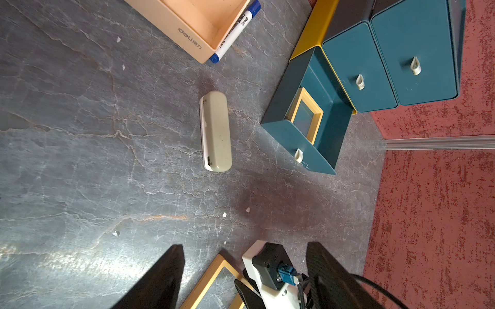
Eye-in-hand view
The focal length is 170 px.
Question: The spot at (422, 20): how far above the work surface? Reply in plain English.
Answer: Measured up from the work surface, the spot at (422, 20) is at 20.4cm.

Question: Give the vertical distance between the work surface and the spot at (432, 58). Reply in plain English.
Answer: Relative to the work surface, the height of the spot at (432, 58) is 20.7cm.

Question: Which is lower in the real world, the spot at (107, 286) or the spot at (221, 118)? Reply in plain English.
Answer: The one that's lower is the spot at (107, 286).

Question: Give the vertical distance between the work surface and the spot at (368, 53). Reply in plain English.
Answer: Measured up from the work surface, the spot at (368, 53) is at 13.9cm.

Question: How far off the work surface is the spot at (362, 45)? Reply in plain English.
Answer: Measured up from the work surface, the spot at (362, 45) is at 13.5cm.

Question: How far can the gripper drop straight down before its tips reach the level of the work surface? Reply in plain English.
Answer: The tool tip's height over the work surface is 17.5cm.

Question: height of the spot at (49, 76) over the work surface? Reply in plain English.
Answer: The spot at (49, 76) is 0.0cm above the work surface.

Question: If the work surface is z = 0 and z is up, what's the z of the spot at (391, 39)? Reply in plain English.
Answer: Measured up from the work surface, the spot at (391, 39) is at 17.0cm.

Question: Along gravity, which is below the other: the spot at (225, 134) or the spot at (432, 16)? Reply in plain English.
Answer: Of the spot at (225, 134) and the spot at (432, 16), the spot at (225, 134) is lower.

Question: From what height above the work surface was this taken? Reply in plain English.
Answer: The camera is 25.1cm above the work surface.

